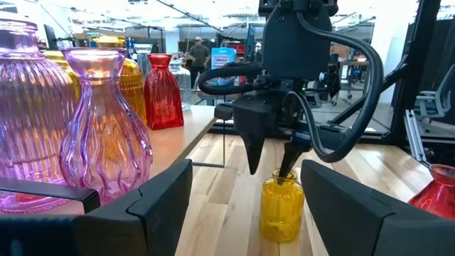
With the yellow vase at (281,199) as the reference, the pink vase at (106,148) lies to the left in the picture.
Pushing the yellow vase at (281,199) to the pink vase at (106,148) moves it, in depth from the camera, closer
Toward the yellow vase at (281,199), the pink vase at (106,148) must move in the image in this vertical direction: down.
